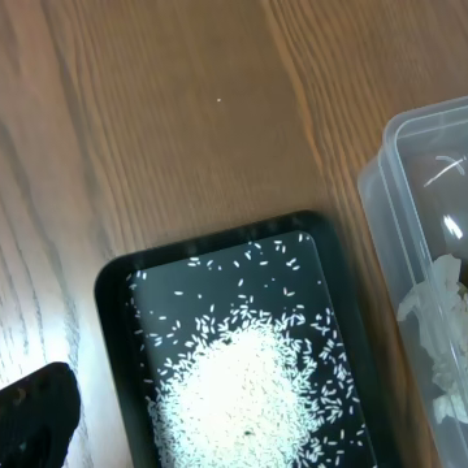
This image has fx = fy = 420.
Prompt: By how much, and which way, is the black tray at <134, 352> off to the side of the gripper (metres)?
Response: 0.111 to the left

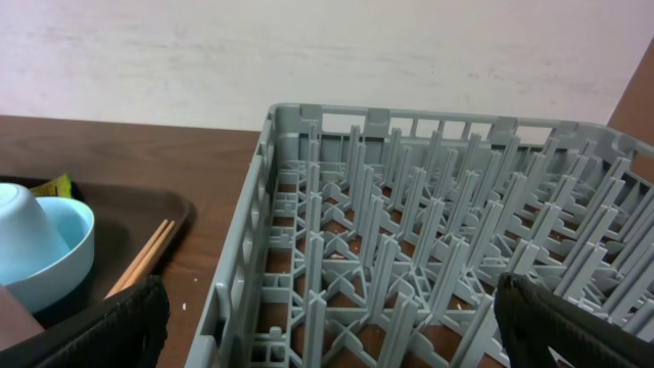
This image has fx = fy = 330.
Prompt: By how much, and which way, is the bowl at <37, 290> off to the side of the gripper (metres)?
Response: 0.218 to the left

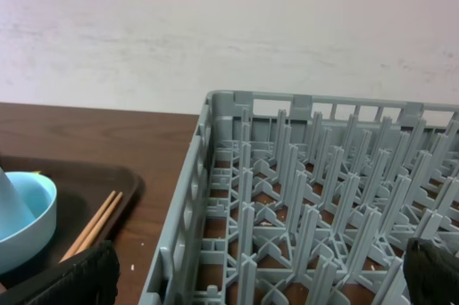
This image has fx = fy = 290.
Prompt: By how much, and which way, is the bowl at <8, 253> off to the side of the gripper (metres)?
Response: 0.217 to the left

